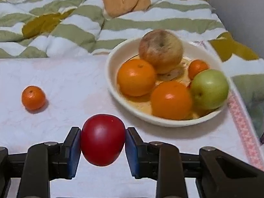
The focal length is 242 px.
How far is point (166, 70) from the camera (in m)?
0.368
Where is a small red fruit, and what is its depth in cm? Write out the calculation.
Position in the image: (102, 143)
Edge pixels: (96, 166), (108, 114)
Size in pixels = √((108 − 96)² + (166 − 114)²) = 53 px
Actual size ≈ 3.1 cm
Distance from the camera = focal length × actual size / size in pixels = 242 × 3.1 / 53 = 14.2 cm
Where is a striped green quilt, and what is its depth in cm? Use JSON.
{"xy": [49, 19], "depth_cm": 83.3}
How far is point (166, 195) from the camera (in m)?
0.061
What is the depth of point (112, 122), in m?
0.138
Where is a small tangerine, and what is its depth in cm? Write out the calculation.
Position in the image: (33, 97)
Edge pixels: (25, 88), (41, 107)
Size in pixels = √((41 − 25)² + (107 − 88)²) = 25 px
Actual size ≈ 3.7 cm
Distance from the camera = focal length × actual size / size in pixels = 242 × 3.7 / 25 = 35.8 cm
